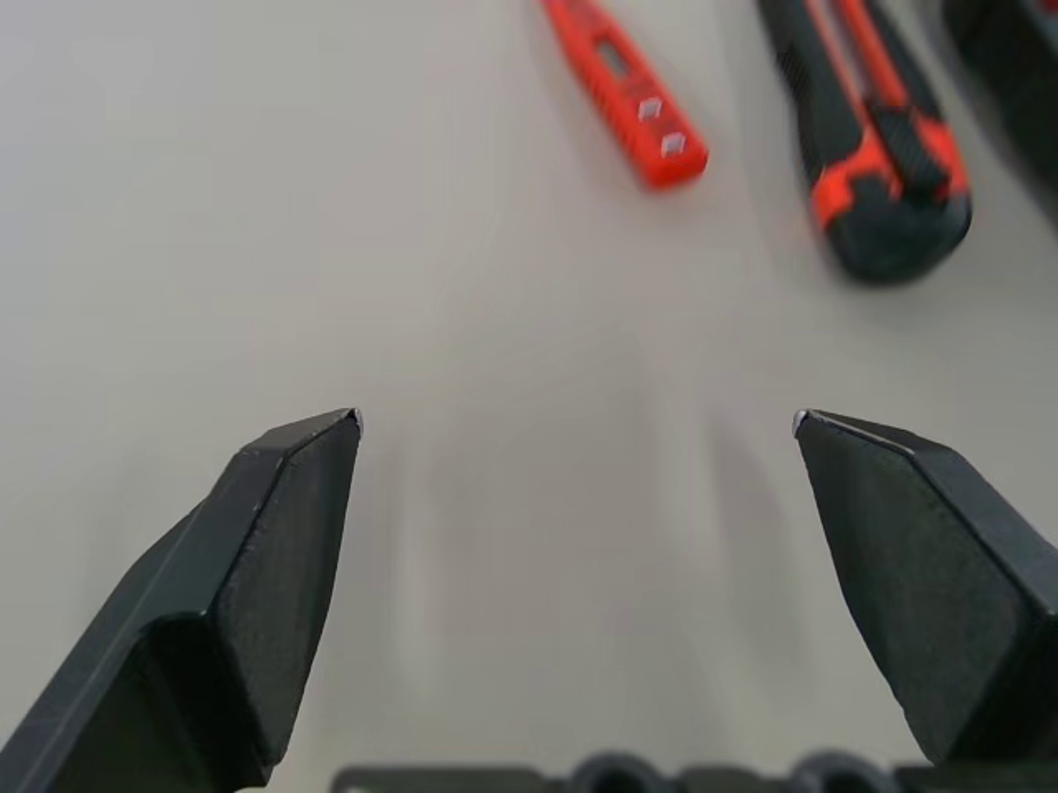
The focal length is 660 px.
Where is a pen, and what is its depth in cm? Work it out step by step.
Position in the image: (629, 90)
Edge pixels: (593, 105), (652, 68)
Span in the image = √((652 − 593)² + (105 − 68)²) = 70 px
Real span ≈ 1.8 cm
Distance from the camera = focal length × real span ÷ span in the image = 660 × 1.8 ÷ 70 = 17.0 cm
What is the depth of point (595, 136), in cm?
18.7
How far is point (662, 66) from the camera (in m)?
0.195
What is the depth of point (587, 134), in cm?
18.7
